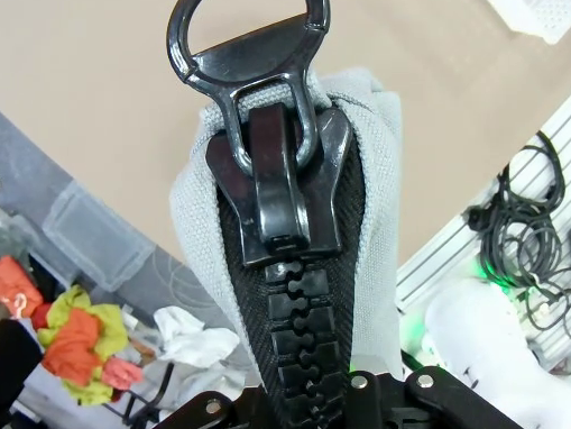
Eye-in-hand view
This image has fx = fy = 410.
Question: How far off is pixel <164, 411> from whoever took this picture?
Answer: 1741 millimeters

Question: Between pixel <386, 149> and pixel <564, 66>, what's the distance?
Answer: 425 millimeters

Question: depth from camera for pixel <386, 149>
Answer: 99 millimeters

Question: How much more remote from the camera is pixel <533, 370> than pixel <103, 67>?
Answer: 70 millimeters

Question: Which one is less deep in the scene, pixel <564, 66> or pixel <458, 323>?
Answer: pixel <564, 66>

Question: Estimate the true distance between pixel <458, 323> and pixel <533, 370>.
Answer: 149 millimeters

